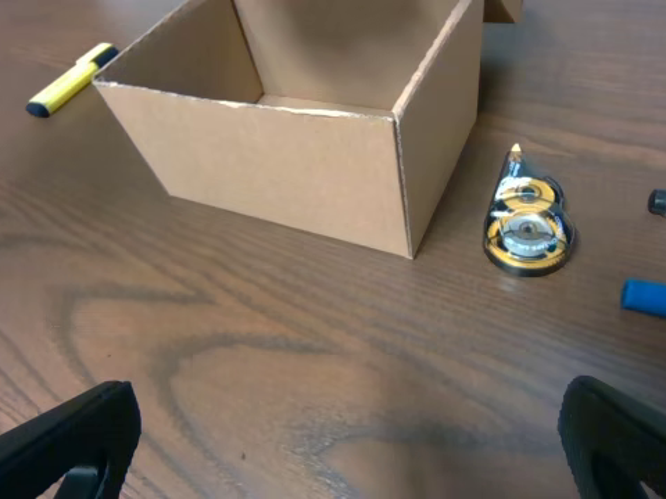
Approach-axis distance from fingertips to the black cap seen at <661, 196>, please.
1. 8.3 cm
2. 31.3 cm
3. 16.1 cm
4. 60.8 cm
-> 3.
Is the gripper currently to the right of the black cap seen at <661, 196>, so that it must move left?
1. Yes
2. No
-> 2.
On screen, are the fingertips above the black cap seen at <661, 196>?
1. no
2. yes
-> 1.
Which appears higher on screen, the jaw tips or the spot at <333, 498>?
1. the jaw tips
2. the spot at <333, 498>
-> 1.
